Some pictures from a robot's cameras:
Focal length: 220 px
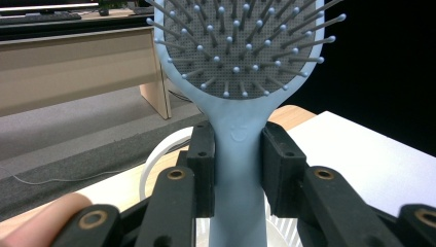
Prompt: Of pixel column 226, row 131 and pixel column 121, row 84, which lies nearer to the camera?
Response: pixel column 226, row 131

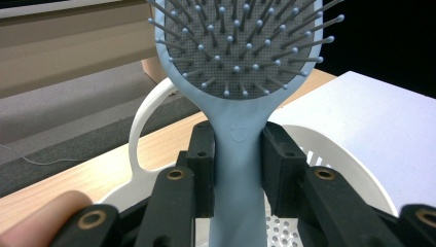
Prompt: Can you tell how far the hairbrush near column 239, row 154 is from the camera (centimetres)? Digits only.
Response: 9.2

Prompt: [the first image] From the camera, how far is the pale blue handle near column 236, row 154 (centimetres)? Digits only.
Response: 9.2

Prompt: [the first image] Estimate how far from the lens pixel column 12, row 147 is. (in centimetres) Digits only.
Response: 151.4

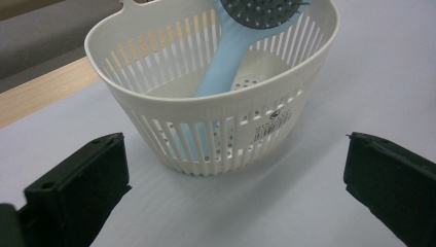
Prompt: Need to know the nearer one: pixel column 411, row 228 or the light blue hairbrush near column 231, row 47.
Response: pixel column 411, row 228

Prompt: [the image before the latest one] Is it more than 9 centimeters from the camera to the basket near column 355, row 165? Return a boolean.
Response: true

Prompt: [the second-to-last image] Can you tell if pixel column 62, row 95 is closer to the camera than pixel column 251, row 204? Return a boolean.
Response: false

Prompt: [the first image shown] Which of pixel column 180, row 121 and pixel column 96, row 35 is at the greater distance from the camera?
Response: pixel column 180, row 121

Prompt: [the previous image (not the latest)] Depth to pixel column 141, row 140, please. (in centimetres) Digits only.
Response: 36.0

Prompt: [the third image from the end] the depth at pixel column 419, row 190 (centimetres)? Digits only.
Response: 32.1

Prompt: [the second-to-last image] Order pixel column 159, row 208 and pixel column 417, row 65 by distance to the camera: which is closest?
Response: pixel column 159, row 208

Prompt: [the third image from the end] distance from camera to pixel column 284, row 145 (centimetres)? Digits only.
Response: 8.2

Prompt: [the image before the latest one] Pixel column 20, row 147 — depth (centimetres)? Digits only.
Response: 136.8

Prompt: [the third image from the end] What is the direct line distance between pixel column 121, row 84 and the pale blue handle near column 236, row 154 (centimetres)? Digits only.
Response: 157.9

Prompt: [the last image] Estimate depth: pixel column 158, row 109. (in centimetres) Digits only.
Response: 11.0

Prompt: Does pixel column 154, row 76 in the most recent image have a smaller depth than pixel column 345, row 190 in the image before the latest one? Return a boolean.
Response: false

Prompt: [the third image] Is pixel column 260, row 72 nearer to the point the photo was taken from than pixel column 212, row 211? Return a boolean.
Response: false

